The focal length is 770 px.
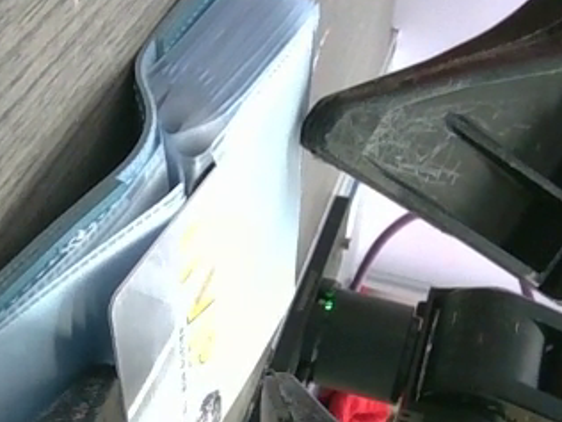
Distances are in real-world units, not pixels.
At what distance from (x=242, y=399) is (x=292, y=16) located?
0.224 m

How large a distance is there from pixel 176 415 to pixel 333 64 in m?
0.260

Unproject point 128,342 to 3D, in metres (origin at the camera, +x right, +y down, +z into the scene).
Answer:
(-0.027, 0.023, 0.131)

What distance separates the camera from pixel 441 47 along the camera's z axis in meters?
0.685

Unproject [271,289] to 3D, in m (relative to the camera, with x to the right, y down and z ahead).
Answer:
(-0.003, 0.022, 0.209)

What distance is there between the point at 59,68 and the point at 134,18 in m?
0.029

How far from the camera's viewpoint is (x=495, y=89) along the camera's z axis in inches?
7.96

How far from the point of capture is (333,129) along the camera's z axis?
0.187 m

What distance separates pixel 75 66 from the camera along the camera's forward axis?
0.128 m

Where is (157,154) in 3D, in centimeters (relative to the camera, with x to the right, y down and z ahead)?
(-2.2, -1.0, 13.7)

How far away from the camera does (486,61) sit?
0.204m

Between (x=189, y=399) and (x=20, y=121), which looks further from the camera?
(x=189, y=399)

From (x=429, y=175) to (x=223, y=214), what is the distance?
6.9 cm

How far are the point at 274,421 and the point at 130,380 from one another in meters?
0.035

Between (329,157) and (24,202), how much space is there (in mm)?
89

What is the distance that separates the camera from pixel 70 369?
0.411 ft

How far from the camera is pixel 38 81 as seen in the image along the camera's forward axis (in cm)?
11.7

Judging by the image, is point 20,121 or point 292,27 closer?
point 20,121

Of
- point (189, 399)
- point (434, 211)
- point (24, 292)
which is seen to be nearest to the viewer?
point (24, 292)

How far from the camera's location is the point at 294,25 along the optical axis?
177 mm

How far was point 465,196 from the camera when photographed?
0.213 meters

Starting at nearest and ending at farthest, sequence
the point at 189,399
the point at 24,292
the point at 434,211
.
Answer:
the point at 24,292
the point at 189,399
the point at 434,211
